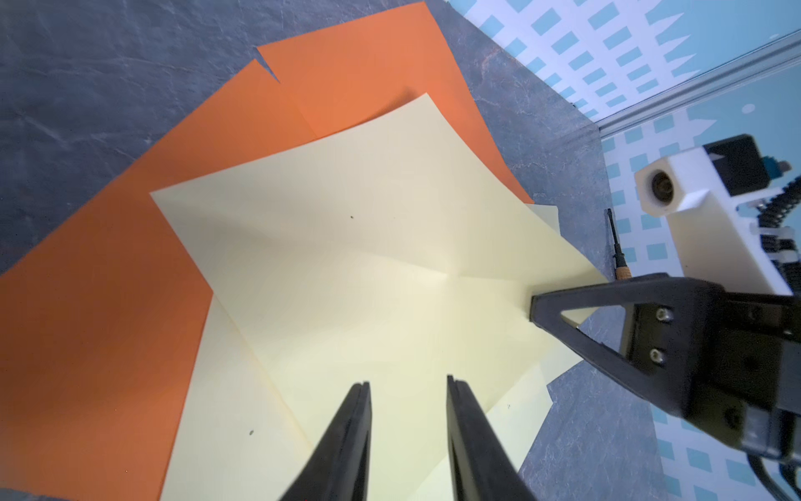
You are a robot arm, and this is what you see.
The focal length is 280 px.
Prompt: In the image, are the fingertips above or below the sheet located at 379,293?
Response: The fingertips appear below the sheet located at 379,293 in the image.

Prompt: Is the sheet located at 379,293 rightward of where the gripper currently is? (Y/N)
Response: N

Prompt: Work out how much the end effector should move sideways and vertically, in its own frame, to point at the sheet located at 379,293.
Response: Go 0.7 in left and 1.0 in down.

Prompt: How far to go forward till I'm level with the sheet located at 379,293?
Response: About 3.7 in along the axis.

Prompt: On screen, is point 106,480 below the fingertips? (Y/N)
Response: Y.

